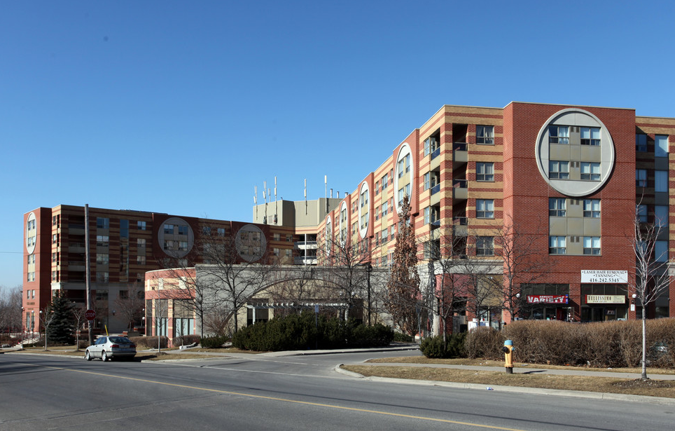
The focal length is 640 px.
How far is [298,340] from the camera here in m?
36.9

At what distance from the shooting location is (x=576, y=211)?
4785 centimetres

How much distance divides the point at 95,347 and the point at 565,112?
3614 centimetres

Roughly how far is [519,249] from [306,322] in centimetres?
1637

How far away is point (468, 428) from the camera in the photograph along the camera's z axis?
10910mm

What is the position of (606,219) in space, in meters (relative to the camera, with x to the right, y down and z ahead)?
(20.01, 0.26, 48.02)

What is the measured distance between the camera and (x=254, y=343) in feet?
122

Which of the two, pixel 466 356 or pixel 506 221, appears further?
pixel 506 221

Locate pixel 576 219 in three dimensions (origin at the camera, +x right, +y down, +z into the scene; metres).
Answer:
(17.75, 0.26, 47.83)

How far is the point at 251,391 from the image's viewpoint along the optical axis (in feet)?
56.3

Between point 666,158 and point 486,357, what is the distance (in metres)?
34.2

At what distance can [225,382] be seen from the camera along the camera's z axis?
19.8m

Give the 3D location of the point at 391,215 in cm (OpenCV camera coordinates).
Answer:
(540, 0, 6407)

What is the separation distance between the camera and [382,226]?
222 ft

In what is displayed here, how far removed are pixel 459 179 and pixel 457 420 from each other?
40.2m

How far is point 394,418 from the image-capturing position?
12101mm

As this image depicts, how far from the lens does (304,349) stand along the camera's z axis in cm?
3738

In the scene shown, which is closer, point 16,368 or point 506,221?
point 16,368

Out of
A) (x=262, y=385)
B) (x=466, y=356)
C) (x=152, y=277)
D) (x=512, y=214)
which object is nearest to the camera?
(x=262, y=385)

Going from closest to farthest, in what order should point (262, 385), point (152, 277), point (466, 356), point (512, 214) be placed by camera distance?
1. point (262, 385)
2. point (466, 356)
3. point (512, 214)
4. point (152, 277)

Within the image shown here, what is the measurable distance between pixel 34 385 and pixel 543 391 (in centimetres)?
1516

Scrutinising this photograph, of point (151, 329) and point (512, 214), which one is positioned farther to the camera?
point (151, 329)

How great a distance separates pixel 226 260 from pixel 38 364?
18.0m
